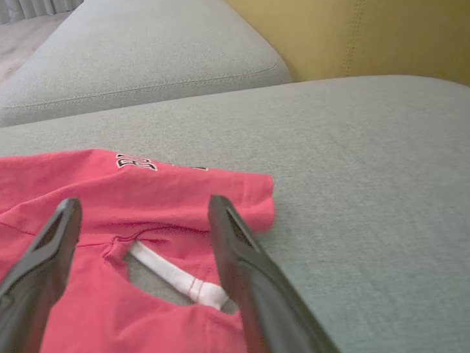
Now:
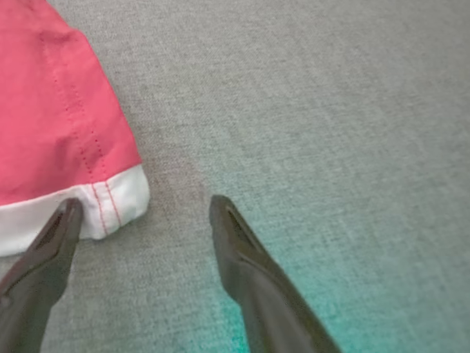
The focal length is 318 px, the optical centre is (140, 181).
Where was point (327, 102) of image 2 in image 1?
[434, 251]
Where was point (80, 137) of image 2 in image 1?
hidden
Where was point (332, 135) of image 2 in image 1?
[441, 278]
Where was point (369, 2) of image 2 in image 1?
[457, 168]
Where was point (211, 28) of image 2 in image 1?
[330, 186]
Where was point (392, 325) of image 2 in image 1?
out of view
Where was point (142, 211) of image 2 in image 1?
hidden
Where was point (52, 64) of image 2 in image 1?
hidden
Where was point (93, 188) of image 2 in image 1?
hidden
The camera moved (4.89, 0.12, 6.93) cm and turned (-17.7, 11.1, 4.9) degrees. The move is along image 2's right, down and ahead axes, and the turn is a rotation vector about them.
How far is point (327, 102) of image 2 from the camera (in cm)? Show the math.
In image 1: (434, 251)
Lens distortion: too large to triangulate
Estimated depth ≈ 13.2 cm
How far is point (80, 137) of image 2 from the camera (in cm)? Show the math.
In image 1: hidden, so can't triangulate
Estimated depth ≈ 10.8 cm
